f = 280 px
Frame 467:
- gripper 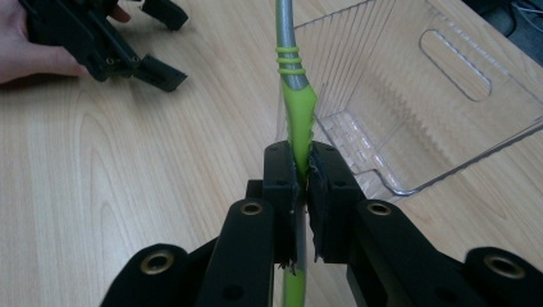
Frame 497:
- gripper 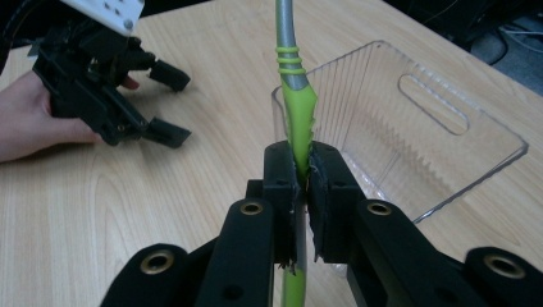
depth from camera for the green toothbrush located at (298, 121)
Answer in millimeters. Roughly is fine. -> 93 mm
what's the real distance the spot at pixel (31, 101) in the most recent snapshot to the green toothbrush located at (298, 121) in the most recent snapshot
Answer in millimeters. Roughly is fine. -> 269 mm
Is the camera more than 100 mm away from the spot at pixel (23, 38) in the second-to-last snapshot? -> yes
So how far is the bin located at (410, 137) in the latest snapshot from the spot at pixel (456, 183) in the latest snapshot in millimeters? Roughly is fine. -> 42 mm
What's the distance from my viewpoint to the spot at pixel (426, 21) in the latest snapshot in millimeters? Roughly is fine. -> 1397 mm
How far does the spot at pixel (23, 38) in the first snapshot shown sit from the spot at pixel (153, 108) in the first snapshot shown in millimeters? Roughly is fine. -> 106 mm
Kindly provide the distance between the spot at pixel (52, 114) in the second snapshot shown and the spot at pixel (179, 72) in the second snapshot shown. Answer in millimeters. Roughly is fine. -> 130 mm
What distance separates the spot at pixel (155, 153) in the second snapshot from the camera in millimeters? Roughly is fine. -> 278 mm
